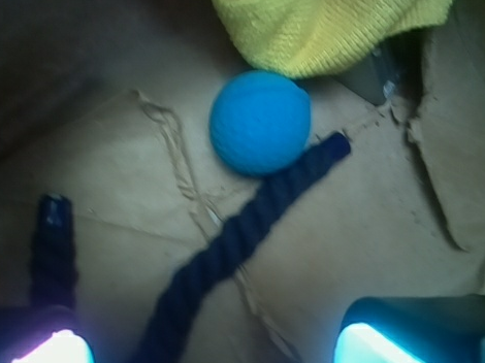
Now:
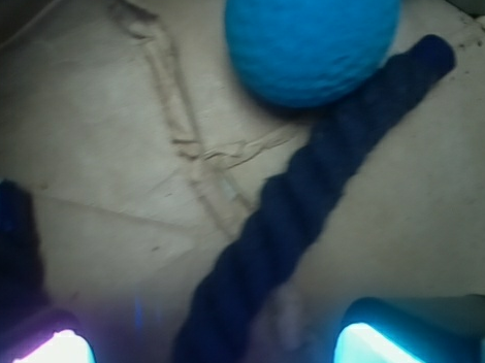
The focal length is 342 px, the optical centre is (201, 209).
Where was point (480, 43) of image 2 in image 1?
[377, 124]
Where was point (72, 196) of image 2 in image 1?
[113, 220]
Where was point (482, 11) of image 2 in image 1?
[380, 103]
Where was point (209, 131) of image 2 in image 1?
[202, 180]
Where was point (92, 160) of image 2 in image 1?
[126, 197]
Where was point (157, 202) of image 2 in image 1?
[168, 225]
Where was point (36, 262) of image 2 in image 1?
[88, 263]
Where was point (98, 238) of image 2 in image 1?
[130, 247]
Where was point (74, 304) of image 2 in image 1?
[113, 290]
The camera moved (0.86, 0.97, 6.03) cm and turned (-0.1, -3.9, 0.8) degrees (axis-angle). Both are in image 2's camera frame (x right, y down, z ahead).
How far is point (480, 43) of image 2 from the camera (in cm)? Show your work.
Match in image 1: (377, 124)
Lens distortion: too large to triangulate
Estimated depth ≈ 10.1 cm
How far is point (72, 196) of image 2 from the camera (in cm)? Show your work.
Match in image 1: (113, 220)
Lens distortion: small
With the camera's turn undone = (113, 220) rotated by (0.1, 3.9, -0.8) degrees = (138, 220)
Shift in x = 138 - 72 = 66 px
Pixels from centre = 138 - 201 = -63 px
Depth = (focal length * move right - pixels from centre * move ahead) / shift = (342 * 0.86 - (-63) * 6.03) / 66 = (294.12 - (-379.89)) / 66 = 674.01 / 66 = 10.2 cm
